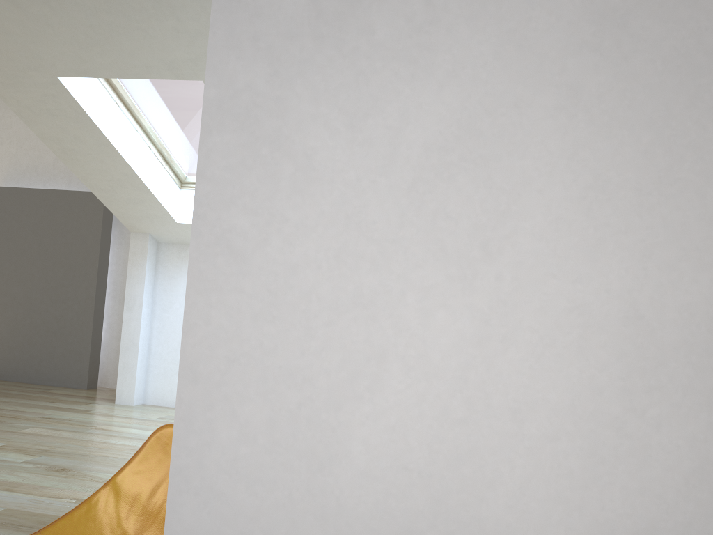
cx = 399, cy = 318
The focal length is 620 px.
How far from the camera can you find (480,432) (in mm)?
259

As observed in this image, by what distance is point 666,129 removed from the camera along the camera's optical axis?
9.9 inches

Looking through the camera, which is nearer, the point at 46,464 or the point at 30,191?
the point at 46,464

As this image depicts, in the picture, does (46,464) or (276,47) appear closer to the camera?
(276,47)

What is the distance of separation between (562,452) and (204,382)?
0.16 metres

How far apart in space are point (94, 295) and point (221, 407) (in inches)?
296

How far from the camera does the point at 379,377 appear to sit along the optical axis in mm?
267

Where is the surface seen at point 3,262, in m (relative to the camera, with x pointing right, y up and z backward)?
(-4.59, 0.65, -7.17)

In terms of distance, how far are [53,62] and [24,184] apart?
4.16 meters

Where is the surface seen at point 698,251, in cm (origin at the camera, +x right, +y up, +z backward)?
(12, 3, -25)

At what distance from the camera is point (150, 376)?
6.28 metres

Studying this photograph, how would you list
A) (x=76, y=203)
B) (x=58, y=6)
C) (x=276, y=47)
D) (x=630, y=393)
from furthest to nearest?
1. (x=76, y=203)
2. (x=58, y=6)
3. (x=276, y=47)
4. (x=630, y=393)

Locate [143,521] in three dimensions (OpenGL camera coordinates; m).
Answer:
(-0.58, -0.46, -1.41)

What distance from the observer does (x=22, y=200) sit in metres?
7.15

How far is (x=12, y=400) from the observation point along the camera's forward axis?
5.86m

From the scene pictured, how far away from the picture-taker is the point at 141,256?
6.15m

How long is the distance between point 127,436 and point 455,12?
16.4 feet

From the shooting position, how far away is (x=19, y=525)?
2682mm

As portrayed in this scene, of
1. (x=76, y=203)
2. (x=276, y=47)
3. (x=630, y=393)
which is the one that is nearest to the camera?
(x=630, y=393)

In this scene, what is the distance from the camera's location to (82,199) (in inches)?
277

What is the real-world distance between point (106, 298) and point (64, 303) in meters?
0.45

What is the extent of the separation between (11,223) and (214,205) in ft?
27.1
